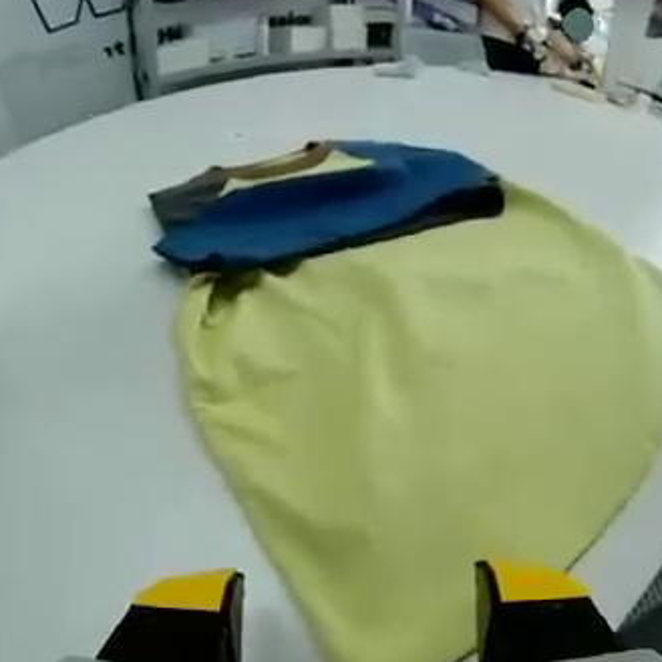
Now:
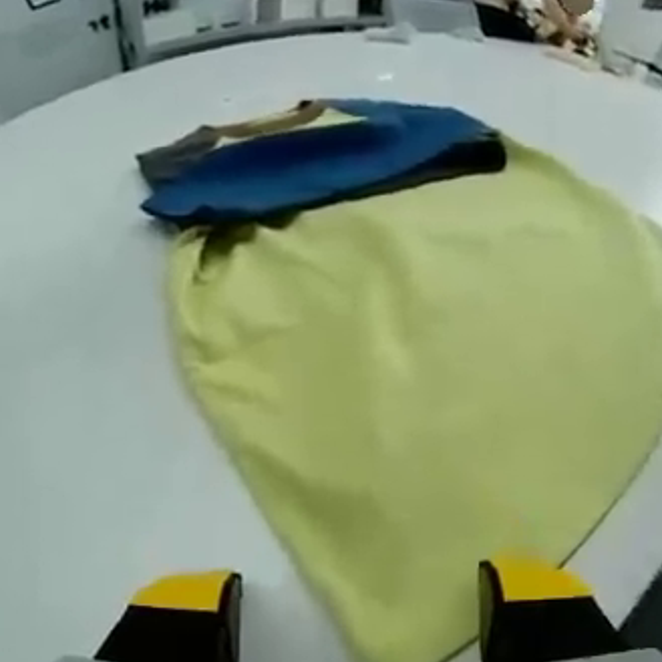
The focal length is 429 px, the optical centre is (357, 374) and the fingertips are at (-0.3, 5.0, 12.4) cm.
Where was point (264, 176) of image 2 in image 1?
[272, 222]
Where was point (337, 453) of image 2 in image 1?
[334, 493]
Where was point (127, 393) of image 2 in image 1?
[138, 428]
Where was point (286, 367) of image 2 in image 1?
[289, 410]
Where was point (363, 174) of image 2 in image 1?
[366, 220]
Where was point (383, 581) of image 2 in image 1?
[373, 609]
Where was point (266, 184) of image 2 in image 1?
[273, 230]
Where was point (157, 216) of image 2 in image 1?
[169, 259]
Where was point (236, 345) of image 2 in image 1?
[241, 387]
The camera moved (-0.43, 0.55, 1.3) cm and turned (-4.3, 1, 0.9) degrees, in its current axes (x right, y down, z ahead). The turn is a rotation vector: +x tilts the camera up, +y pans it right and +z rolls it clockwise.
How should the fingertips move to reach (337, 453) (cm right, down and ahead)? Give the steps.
In image 1: (334, 493)
Lens distortion: small
Without the rotation = (334, 493) rotated by (4.3, -1, -0.9) degrees = (329, 459)
Disparity in x = 329 - 337 = -8 px, too small to triangulate
Depth by eye ≈ 15.4 cm
Right of the camera = (x - centre x) × depth / focal length = (337 - 357) × 15.4 / 429 = -0.7 cm
Down from the camera = (y - centre y) × depth / focal length = (453 - 374) × 15.4 / 429 = 2.8 cm
From the fingertips = (right, down, depth) - fingertips = (-0.7, 2.8, 15.4) - (-0.3, 5.0, 12.4) = (-0.4, -2.2, 3.0) cm
Is that point where the fingertips would close? no
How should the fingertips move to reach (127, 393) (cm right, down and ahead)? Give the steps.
In image 1: (138, 428)
Lens distortion: too large to triangulate
Depth by eye ≈ 17.0 cm
Right of the camera ≈ -10.2 cm
Down from the camera ≈ 0.8 cm
From the fingertips = (right, down, depth) - fingertips = (-10.2, 0.8, 17.0) - (-0.3, 5.0, 12.4) = (-9.9, -4.2, 4.6) cm
Is that point where the fingertips would close? no
